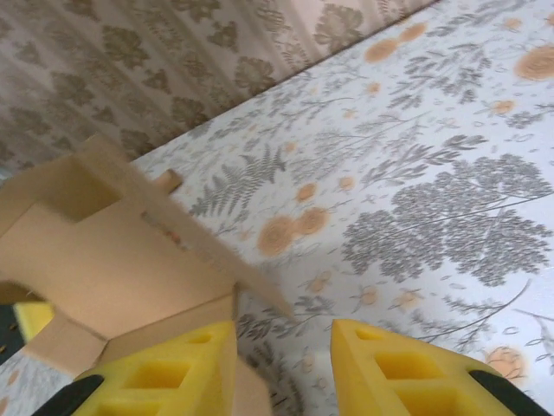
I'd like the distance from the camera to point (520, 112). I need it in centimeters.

About 27.1 cm.

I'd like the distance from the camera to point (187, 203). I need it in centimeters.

About 47.4 cm.

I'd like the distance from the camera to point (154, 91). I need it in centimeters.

About 55.7 cm.

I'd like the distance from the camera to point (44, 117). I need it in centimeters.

About 61.8 cm.

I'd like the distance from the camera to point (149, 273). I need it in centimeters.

About 25.9 cm.

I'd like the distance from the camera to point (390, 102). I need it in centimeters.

About 35.9 cm.

